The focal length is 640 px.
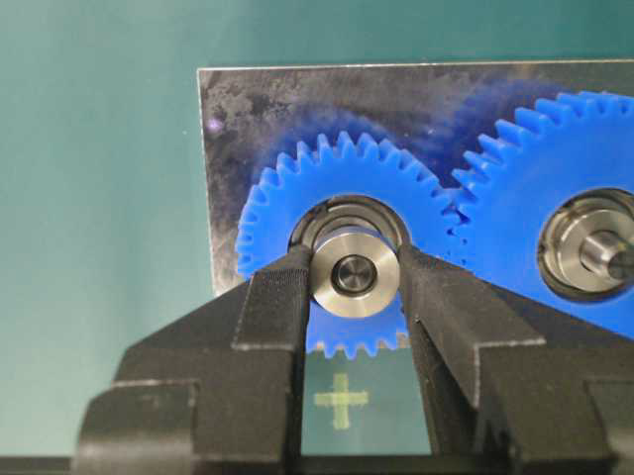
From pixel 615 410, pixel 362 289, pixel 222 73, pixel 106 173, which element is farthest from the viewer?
pixel 106 173

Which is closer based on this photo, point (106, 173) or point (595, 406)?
point (595, 406)

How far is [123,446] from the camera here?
7.3 centimetres

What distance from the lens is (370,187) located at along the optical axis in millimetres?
176

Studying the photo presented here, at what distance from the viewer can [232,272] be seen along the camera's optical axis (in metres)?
0.223

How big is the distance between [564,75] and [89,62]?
16.1 centimetres

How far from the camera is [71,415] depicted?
10.53 inches

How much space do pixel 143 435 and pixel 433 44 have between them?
0.625ft

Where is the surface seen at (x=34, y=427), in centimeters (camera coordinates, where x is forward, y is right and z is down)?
(26.8, -11.6, 7.5)

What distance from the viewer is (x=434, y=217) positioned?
0.179 m

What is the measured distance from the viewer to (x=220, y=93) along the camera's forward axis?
0.206 metres

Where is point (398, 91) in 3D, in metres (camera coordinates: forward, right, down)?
(0.208, 0.028, -0.050)

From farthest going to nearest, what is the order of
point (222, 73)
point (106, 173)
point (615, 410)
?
1. point (106, 173)
2. point (222, 73)
3. point (615, 410)

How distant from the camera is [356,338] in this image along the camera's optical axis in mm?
193

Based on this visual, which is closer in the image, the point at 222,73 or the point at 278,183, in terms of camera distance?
the point at 278,183

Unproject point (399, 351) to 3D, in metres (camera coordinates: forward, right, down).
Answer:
(0.263, 0.035, 0.043)

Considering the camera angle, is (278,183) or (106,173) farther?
(106,173)

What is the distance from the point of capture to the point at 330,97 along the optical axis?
20.8 cm

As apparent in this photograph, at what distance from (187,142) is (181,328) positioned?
0.144 metres

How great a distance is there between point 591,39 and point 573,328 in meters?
0.167

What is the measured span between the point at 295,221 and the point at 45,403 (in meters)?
0.154

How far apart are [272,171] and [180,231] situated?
0.075 m

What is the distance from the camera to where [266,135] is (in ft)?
0.692
